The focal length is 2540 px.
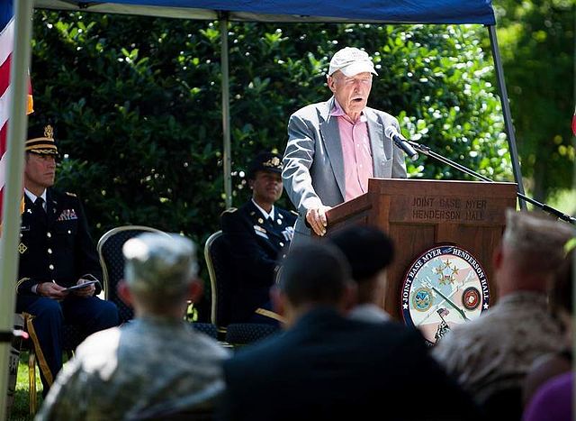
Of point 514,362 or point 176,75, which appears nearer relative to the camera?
point 514,362

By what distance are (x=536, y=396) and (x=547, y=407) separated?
4.1 inches

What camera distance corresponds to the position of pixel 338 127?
12.8 metres

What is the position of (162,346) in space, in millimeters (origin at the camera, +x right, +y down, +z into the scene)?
(-319, 345, 6441)

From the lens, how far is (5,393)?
833cm

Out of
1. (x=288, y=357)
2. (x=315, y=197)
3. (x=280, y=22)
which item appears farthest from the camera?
(x=280, y=22)

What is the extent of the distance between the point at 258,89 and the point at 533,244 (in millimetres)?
12413

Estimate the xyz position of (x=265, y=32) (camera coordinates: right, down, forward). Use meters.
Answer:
(-0.18, -1.39, 19.81)

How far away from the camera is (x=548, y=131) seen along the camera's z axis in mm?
63875

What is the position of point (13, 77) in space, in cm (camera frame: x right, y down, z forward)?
(-91, -44, 838)

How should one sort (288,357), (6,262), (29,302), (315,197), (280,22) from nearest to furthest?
1. (288,357)
2. (6,262)
3. (315,197)
4. (29,302)
5. (280,22)

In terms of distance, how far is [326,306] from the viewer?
20.1 feet

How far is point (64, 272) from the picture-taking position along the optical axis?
1503 centimetres

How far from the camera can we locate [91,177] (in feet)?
62.0

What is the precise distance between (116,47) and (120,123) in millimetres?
910

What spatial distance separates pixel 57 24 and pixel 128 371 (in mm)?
13052

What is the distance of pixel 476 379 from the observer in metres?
6.79

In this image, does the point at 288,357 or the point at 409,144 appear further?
the point at 409,144

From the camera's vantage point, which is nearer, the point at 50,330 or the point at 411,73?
the point at 50,330

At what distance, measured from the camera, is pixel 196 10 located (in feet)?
57.6

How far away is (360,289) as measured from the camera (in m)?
7.14

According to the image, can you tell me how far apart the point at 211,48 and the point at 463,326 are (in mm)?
12870

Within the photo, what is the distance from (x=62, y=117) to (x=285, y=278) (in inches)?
512
